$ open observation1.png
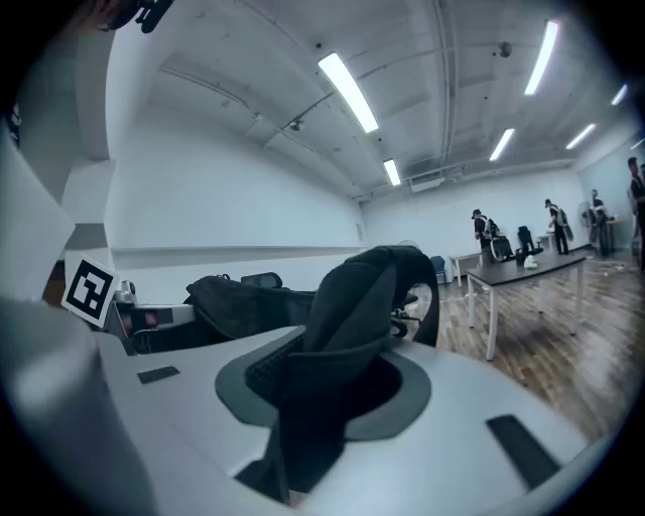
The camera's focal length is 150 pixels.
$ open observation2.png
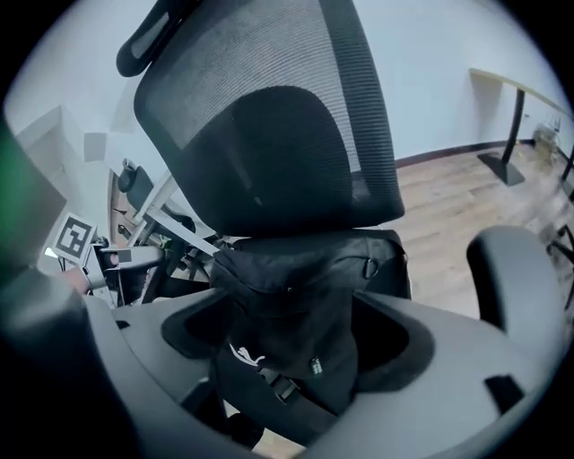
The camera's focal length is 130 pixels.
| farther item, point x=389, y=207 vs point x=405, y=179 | point x=405, y=179 |
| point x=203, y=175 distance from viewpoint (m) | 0.23 |
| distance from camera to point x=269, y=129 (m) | 0.15 |
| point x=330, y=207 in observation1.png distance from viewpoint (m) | 3.16 |
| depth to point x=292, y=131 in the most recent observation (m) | 0.15 |
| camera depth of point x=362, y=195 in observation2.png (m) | 0.18 |
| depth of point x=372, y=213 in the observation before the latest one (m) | 4.63 |
